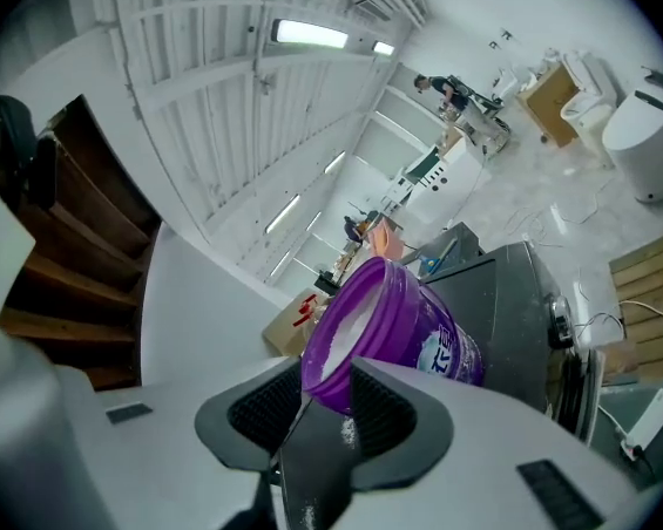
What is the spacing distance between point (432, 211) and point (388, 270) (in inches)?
137.15

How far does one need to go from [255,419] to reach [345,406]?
0.101 meters

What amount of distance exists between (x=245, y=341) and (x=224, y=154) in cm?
195.2

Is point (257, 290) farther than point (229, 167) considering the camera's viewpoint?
No

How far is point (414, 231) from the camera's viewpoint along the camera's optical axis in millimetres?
3852

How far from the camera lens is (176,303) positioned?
3.673 feet

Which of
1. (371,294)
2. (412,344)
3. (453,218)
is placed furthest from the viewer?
(453,218)

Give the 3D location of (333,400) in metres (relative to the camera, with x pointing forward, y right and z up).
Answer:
(0.126, 0.003, -0.113)

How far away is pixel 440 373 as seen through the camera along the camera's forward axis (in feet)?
0.413

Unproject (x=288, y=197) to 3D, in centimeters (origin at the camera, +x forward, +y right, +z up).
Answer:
(402.6, -102.7, 161.5)

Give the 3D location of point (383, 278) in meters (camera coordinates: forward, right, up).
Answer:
(0.220, 0.066, -0.017)

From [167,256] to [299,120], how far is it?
2.746 metres

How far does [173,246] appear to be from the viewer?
4.145 feet

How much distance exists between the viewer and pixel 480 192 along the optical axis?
6.990ft

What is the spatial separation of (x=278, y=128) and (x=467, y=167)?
2.767m

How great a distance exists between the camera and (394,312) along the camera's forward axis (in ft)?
0.394

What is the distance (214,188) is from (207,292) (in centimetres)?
132.4

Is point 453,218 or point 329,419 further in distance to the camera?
point 453,218

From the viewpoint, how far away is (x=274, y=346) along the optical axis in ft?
4.259

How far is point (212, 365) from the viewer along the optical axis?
1070 mm

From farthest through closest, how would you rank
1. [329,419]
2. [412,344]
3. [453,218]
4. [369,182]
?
[369,182] > [453,218] > [329,419] > [412,344]

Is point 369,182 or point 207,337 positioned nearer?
point 207,337

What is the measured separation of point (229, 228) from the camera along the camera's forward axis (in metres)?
2.556
